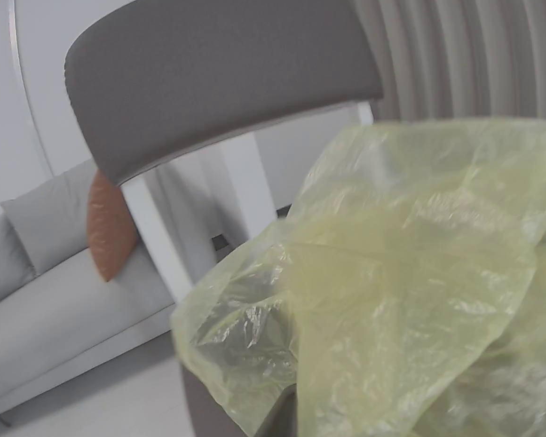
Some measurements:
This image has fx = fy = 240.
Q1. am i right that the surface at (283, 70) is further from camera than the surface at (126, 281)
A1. No.

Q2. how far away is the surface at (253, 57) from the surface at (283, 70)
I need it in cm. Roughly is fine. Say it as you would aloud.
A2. Four centimetres.

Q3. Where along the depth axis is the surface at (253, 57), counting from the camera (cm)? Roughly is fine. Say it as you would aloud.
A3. Twenty-eight centimetres.

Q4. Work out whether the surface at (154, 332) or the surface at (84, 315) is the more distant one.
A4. The surface at (154, 332).

